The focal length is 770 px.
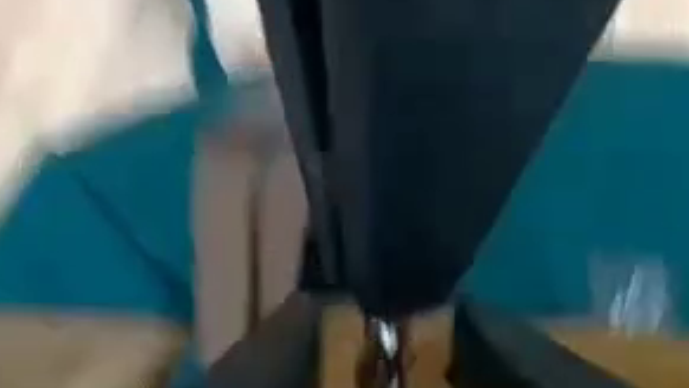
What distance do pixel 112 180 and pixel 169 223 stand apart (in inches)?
0.96

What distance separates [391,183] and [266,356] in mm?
23

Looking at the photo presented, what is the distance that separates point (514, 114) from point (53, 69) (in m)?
0.226

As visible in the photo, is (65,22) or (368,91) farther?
(65,22)

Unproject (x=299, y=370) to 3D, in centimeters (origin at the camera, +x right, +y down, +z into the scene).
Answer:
(-0.5, 1.8, 8.1)

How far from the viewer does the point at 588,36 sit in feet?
0.239

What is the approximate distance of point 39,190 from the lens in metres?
0.247

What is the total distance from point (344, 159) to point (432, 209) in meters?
0.011

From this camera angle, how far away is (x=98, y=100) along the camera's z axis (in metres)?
0.265

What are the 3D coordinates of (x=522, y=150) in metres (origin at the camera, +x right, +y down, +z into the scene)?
(0.018, -0.004, 0.079)

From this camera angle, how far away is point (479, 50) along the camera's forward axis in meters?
0.069

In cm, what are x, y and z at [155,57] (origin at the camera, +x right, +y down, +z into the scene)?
(-6.8, -4.9, 27.4)

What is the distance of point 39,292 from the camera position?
9.15 inches

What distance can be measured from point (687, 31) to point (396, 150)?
301 millimetres

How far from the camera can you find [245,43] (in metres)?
0.283

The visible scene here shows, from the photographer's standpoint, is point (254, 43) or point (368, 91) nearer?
point (368, 91)

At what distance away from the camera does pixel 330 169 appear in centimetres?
8.2

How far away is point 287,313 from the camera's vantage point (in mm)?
96

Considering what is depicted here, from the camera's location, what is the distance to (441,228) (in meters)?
0.085
